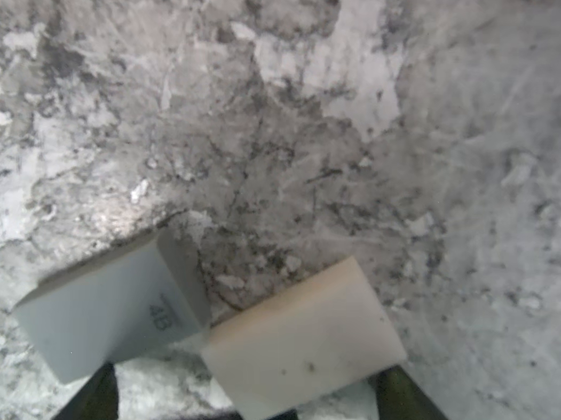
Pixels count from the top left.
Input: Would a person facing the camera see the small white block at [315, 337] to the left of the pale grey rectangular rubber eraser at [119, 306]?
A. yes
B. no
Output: A
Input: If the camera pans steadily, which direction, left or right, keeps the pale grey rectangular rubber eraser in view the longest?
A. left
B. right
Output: A
